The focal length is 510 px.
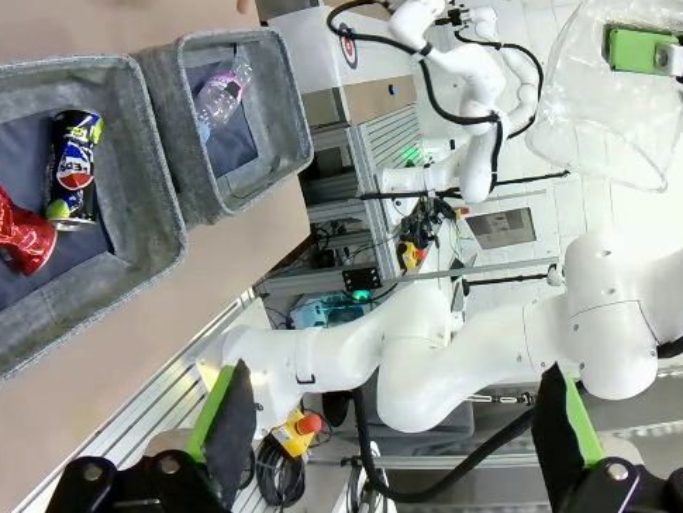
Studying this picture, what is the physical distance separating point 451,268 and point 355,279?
883 mm

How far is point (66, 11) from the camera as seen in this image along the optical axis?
1.513 ft

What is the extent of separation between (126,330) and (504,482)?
3387mm

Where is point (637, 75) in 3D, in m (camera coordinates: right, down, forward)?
(0.155, -0.096, 0.228)

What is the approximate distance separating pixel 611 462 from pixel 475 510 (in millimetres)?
3536

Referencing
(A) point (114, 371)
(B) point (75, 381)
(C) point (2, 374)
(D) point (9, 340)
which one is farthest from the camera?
(A) point (114, 371)

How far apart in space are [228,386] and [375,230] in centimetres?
182.0

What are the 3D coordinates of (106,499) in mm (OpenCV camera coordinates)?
(-51, 52, 95)

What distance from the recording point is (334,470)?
1181 mm

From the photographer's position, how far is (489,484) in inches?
128.50

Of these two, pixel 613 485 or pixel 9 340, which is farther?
pixel 9 340

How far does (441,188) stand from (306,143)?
1.308 m

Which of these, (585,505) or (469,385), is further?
(469,385)

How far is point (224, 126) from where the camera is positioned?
730mm

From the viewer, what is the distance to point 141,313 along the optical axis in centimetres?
55.1

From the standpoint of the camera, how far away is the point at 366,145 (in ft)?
6.090

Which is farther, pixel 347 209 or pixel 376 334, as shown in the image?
pixel 347 209

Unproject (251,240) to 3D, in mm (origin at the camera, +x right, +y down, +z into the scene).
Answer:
(-138, -25, 781)

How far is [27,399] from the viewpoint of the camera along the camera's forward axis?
0.394m

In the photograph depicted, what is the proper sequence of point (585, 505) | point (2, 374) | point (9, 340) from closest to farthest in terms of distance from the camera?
point (585, 505), point (2, 374), point (9, 340)

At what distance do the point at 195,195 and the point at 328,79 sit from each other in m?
1.057

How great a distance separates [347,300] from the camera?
245.8 cm

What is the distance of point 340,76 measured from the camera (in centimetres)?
154.0
